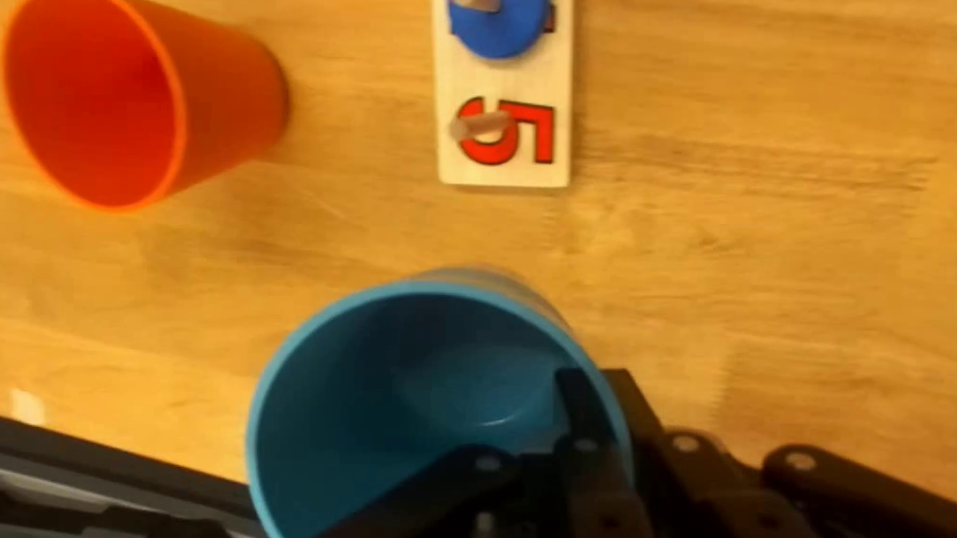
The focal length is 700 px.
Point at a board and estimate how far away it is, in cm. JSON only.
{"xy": [516, 156], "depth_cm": 28.0}
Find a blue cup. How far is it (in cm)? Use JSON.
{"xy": [411, 374], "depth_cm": 20.2}
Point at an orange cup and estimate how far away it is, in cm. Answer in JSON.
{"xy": [145, 87], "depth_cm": 31.1}
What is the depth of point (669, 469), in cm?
12.4
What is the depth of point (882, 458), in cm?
29.0
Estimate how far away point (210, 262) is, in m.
0.36
